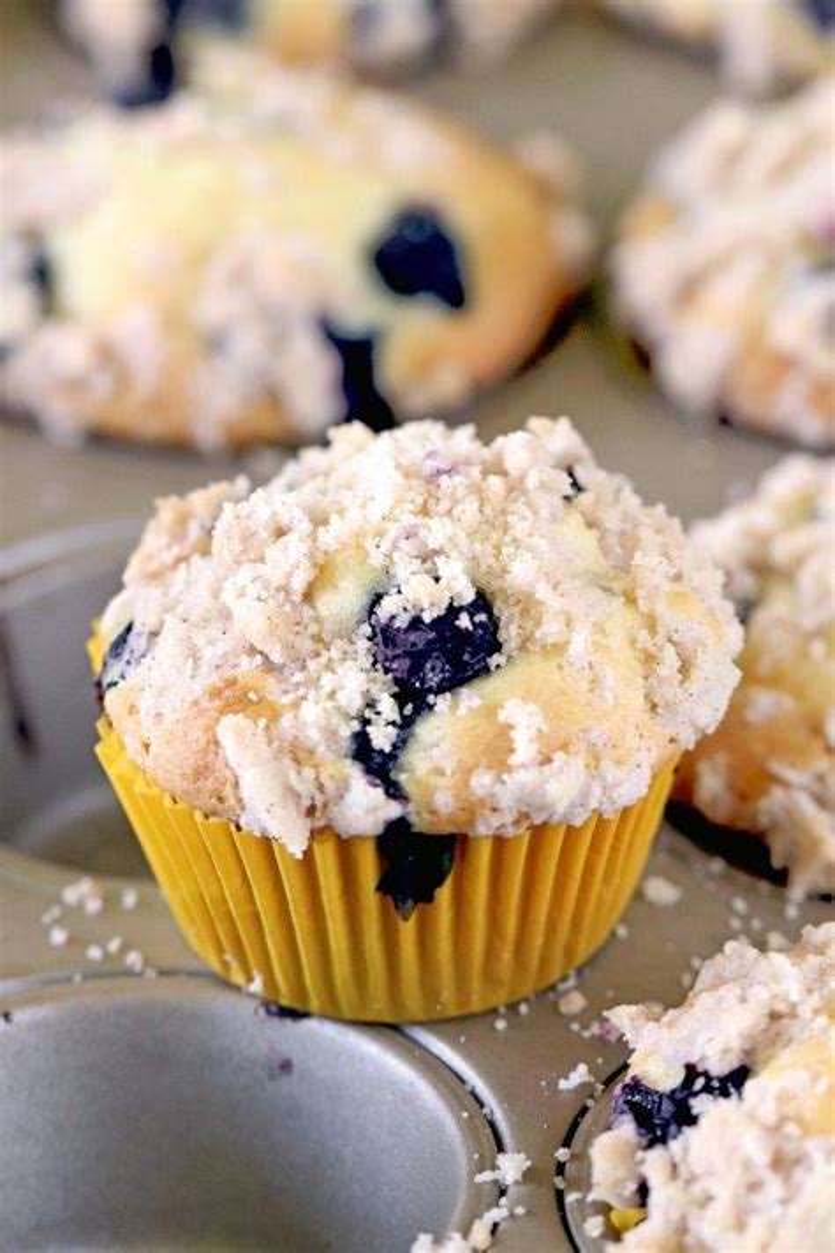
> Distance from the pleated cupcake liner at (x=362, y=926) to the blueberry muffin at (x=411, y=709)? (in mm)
about 31 millimetres
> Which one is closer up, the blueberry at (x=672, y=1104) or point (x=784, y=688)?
the blueberry at (x=672, y=1104)
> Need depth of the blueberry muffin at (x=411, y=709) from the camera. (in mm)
about 287 millimetres
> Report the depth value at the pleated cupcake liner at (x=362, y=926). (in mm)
about 302 millimetres
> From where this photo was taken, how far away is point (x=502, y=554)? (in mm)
about 293 millimetres
